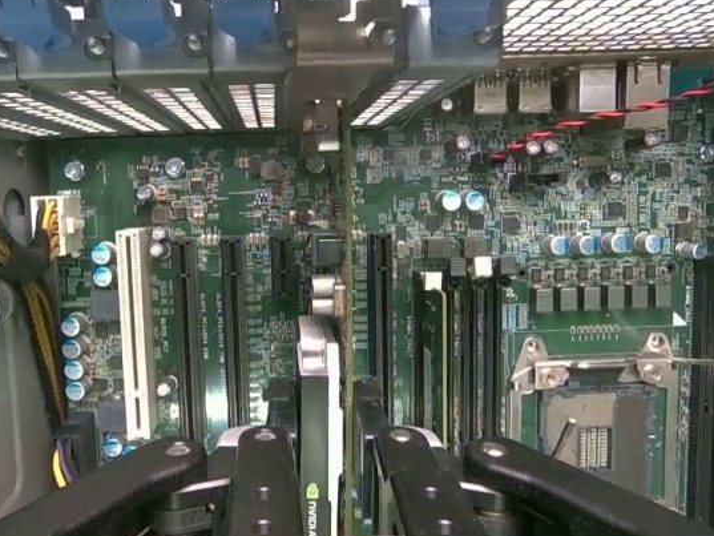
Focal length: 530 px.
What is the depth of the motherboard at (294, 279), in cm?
23.2
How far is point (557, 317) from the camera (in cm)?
22.9
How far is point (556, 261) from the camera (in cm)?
22.7
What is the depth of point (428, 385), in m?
0.222
